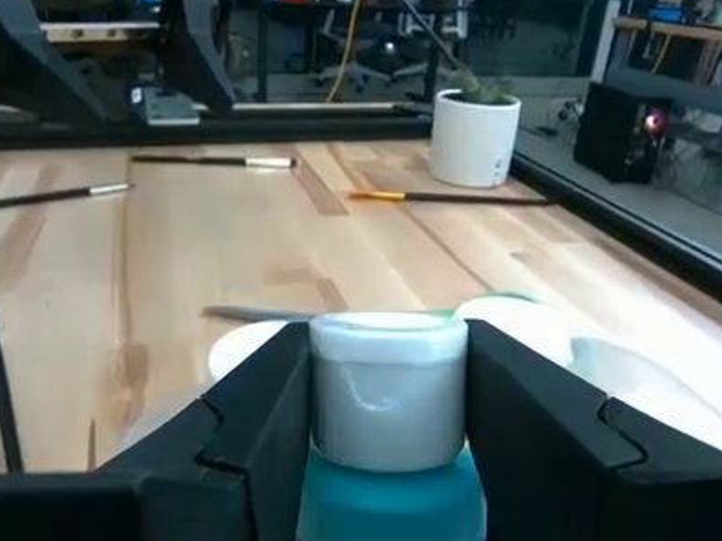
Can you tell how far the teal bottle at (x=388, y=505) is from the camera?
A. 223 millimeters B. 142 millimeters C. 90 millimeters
C.
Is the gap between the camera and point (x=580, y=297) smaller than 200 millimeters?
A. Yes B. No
B.
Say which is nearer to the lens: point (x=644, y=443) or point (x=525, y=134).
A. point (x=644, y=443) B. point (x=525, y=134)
A.
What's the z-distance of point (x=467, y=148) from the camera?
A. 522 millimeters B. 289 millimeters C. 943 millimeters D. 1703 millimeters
A.
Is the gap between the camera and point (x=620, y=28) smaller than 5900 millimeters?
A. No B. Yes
B.
